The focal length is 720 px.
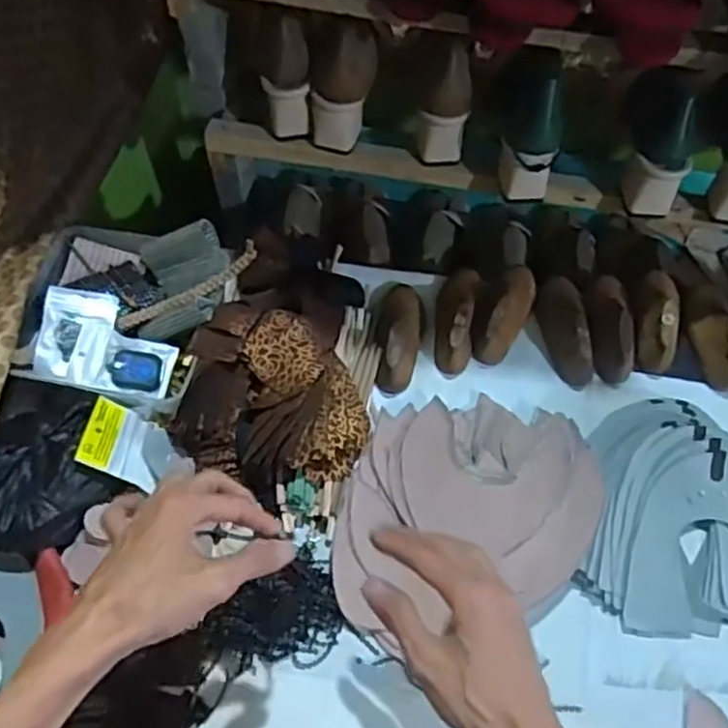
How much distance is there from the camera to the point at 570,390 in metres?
0.793

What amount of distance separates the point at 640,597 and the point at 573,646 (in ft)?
0.249

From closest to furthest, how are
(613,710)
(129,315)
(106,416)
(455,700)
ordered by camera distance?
1. (455,700)
2. (613,710)
3. (106,416)
4. (129,315)

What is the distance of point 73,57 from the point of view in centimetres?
84.0

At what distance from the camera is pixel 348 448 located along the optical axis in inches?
27.69

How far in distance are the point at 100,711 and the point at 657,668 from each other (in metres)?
0.485

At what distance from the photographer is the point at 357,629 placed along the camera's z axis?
0.655 metres

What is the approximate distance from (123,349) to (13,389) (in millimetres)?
136

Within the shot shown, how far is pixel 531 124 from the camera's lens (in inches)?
27.95

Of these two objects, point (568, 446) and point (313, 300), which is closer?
point (568, 446)

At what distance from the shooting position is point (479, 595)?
0.435 metres

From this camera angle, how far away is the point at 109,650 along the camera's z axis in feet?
1.254

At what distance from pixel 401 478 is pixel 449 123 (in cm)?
37.6

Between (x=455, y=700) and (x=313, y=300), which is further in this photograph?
(x=313, y=300)

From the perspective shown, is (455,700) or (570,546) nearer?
(455,700)

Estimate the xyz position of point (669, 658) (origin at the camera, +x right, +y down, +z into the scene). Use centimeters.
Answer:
(27.4, 26.5, 64.6)

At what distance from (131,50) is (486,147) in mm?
539

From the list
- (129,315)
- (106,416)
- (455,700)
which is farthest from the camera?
(129,315)

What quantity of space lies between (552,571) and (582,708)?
115 millimetres

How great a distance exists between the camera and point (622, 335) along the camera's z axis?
776 millimetres

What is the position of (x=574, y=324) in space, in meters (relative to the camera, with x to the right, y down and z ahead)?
(0.229, -0.043, 0.781)

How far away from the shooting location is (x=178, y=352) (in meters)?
0.770

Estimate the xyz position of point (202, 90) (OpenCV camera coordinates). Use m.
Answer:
(-0.192, -0.326, 0.856)
